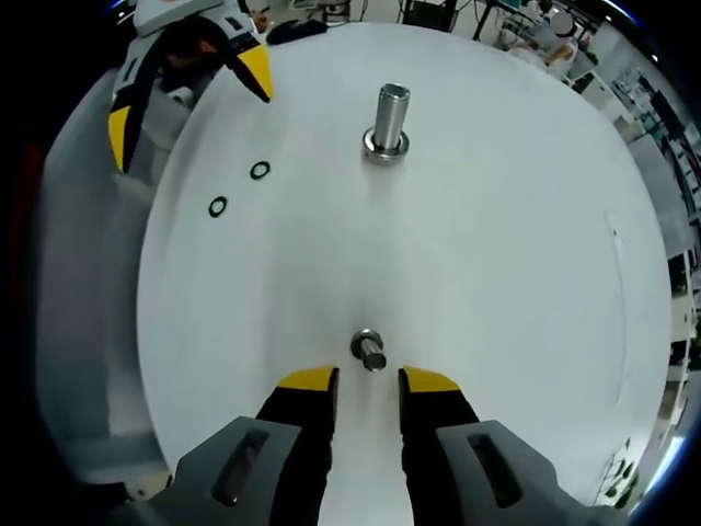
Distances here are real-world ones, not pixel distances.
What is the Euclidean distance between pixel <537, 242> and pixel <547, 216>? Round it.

Approximately 0.04 meters.

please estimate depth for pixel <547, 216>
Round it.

Approximately 0.17 meters.

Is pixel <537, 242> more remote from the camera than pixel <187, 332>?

Yes.

